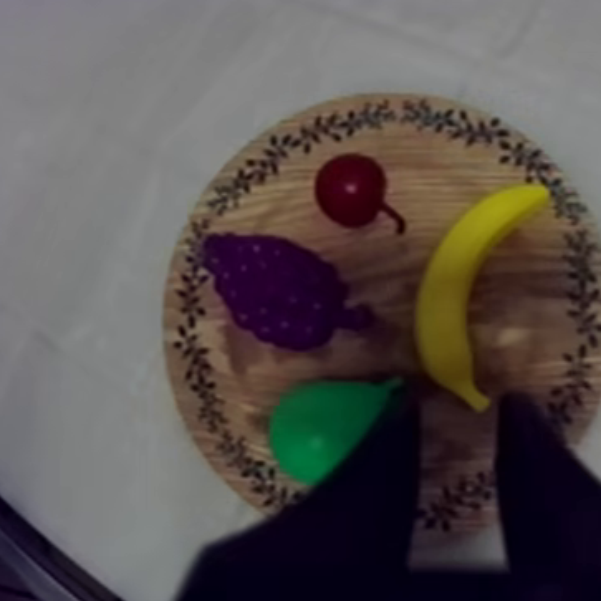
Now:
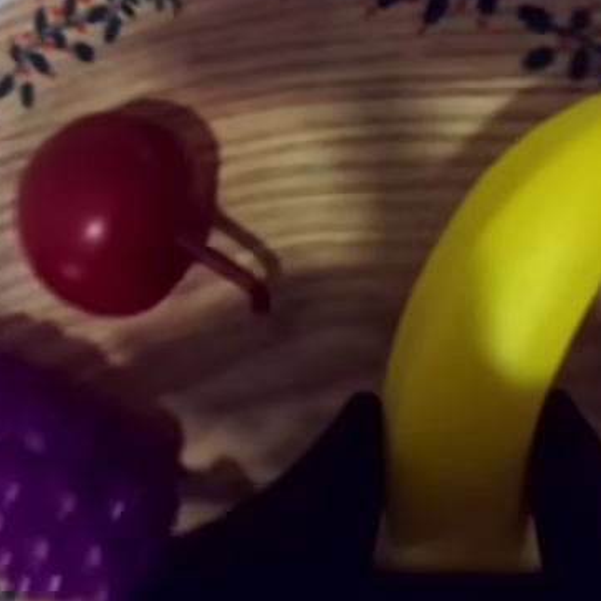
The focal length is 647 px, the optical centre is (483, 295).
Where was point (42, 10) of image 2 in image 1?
[319, 118]
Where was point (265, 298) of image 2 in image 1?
[403, 226]
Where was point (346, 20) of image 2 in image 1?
[440, 141]
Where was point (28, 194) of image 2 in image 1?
[330, 170]
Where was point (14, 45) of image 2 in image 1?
[303, 128]
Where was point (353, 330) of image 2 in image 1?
[430, 251]
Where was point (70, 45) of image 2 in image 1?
[330, 133]
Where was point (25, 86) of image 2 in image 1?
[306, 144]
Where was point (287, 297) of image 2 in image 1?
[406, 236]
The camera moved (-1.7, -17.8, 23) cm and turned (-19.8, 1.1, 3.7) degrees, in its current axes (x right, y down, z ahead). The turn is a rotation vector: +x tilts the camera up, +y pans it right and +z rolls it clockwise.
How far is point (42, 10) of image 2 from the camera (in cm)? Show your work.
In image 1: (319, 118)
Lens distortion: too large to triangulate
Depth ≈ 13.1 cm
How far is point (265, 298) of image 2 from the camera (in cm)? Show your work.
In image 1: (403, 226)
Lens distortion: too large to triangulate
Depth ≈ 14.0 cm
